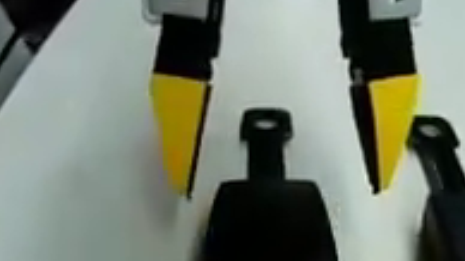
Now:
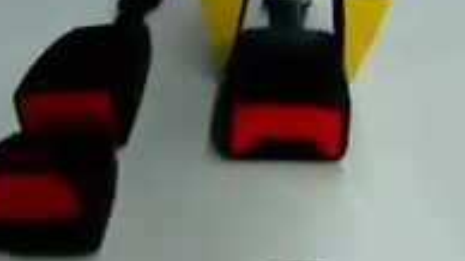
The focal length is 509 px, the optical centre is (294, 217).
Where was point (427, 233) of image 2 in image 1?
out of view
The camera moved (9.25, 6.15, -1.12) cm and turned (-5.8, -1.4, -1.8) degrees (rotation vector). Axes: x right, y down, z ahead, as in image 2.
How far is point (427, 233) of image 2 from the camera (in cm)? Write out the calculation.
In image 1: out of view, so can't triangulate
Depth ≈ 19.1 cm
